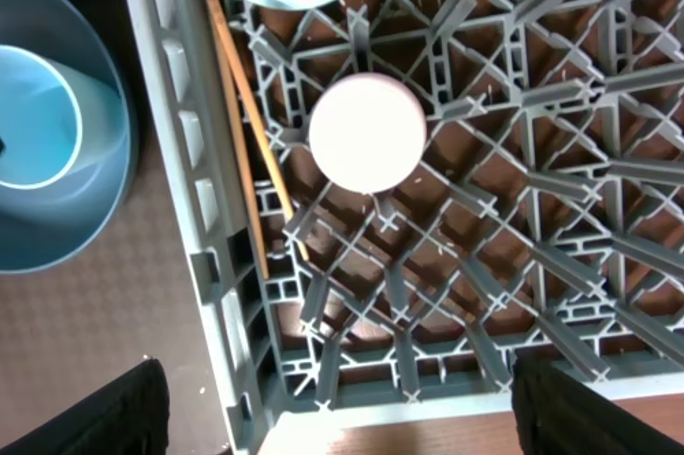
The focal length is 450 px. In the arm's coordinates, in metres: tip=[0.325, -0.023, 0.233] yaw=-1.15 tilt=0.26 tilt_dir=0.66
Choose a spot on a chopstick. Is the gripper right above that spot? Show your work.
Chopstick: pixel (218, 17)
Where the gripper would land: (352, 223)
Offset right in the picture ~ -0.088 m
Offset up in the picture ~ 0.136 m
Picture right, in the arm's axes = (cos(yaw), sin(yaw)) = (cos(-1.15), sin(-1.15)) = (0.408, -0.913)
Picture up, in the arm's axes = (-sin(yaw), cos(yaw)) = (0.913, 0.408)
Move = offset right * picture right + offset up * picture up = -0.088 * (0.408, -0.913) + 0.136 * (0.913, 0.408) = (0.088, 0.136) m
Target = tip + move = (0.325, -0.023) + (0.088, 0.136) = (0.413, 0.113) m
Length of the move = sqrt(0.088**2 + 0.136**2) = 0.162 m
Lined up (within 0.02 m)? 0.162 >= 0.02, so no
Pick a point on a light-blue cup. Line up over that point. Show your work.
Light-blue cup: pixel (51, 109)
Where the gripper would land: (352, 223)
Offset right in the picture ~ -0.221 m
Offset up in the picture ~ 0.080 m
Picture right, in the arm's axes = (cos(yaw), sin(yaw)) = (cos(-1.15), sin(-1.15)) = (0.408, -0.913)
Picture up, in the arm's axes = (-sin(yaw), cos(yaw)) = (0.913, 0.408)
Move = offset right * picture right + offset up * picture up = -0.221 * (0.408, -0.913) + 0.080 * (0.913, 0.408) = (-0.017, 0.234) m
Target = tip + move = (0.325, -0.023) + (-0.017, 0.234) = (0.308, 0.211) m
Length of the move = sqrt((-0.017)**2 + 0.234**2) = 0.235 m
Already lined up (within 0.02 m)? 0.235 >= 0.02, so no
